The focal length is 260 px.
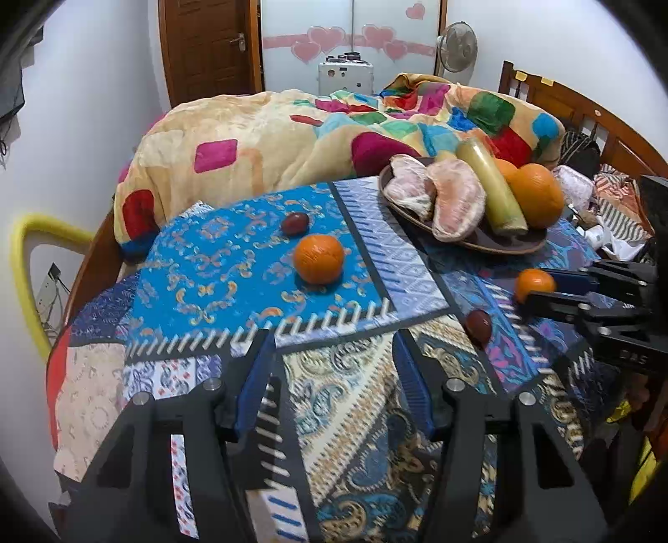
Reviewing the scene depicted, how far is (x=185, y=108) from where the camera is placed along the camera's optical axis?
499 mm

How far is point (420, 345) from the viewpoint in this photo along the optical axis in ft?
0.491

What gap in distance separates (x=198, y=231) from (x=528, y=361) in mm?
309

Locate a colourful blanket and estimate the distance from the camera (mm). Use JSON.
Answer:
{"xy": [272, 138], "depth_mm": 453}

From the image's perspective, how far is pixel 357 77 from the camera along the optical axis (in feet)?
4.316

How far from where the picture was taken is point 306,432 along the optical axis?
115mm

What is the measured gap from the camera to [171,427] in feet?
0.183

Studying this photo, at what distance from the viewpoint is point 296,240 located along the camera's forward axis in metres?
0.222

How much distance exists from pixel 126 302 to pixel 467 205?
19.10 inches

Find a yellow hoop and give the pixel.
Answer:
[21,269]

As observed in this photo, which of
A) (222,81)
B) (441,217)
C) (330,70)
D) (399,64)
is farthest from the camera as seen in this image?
(222,81)

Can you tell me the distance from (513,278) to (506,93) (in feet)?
5.735

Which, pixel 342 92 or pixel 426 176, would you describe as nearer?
pixel 426 176

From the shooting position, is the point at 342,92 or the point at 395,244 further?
the point at 342,92

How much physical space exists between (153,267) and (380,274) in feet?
0.687

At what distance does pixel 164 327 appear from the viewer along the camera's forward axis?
157 mm

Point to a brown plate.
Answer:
(493, 244)

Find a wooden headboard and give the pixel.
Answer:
(585, 109)

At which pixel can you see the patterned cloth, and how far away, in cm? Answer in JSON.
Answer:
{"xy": [342, 417], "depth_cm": 12.1}

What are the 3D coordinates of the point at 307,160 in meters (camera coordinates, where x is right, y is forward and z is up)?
(-0.049, 0.428, 0.195)

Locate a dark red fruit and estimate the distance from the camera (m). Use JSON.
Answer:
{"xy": [294, 223], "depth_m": 0.220}

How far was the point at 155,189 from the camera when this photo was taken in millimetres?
434

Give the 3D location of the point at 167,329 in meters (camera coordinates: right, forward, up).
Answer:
(-0.124, 0.157, -0.044)
